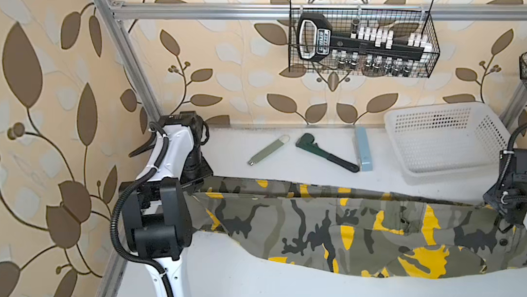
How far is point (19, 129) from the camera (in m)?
0.672
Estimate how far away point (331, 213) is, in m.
0.931
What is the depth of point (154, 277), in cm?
60.7
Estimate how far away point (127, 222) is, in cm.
57.7
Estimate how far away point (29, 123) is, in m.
0.698
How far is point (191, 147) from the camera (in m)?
0.747
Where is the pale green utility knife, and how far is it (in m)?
(267, 150), 1.164 m
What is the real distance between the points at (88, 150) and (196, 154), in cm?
28.7
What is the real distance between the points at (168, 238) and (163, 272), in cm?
6.2
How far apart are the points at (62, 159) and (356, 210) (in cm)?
68.8
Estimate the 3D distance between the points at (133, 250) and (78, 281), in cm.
38.3
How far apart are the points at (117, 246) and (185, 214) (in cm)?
13.4
